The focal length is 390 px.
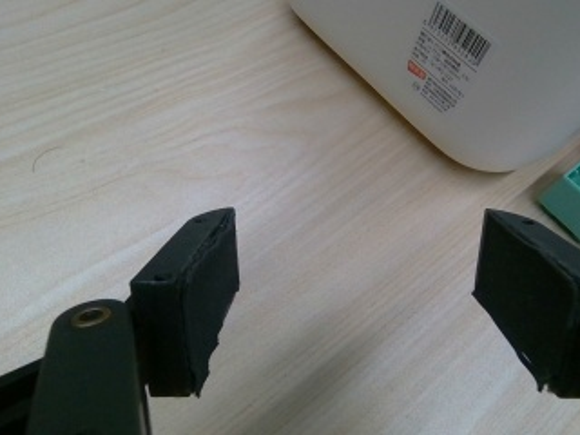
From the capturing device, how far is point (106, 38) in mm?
200

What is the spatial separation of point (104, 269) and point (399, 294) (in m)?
0.11

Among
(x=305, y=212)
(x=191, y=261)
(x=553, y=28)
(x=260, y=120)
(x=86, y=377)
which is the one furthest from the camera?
(x=260, y=120)

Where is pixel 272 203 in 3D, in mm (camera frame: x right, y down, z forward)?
(-7, -6, 162)

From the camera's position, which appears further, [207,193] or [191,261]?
[207,193]

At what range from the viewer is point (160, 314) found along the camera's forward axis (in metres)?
0.07

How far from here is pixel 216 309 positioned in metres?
0.09

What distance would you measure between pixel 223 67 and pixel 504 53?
0.13 m

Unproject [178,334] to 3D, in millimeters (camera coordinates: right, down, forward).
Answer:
(-19, 20, 70)

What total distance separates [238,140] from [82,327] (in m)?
0.12

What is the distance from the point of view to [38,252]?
147 mm

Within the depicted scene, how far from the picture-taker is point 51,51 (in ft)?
0.64

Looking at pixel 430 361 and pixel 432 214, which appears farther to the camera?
pixel 432 214

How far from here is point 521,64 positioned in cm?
11.9

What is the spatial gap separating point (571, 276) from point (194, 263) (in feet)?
0.23

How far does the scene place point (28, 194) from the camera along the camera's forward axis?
157 mm

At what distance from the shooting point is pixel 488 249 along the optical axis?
9.2cm

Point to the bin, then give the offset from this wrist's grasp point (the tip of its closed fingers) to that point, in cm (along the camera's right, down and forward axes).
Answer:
(530, 73), offset (5.7, -5.4, 0.8)
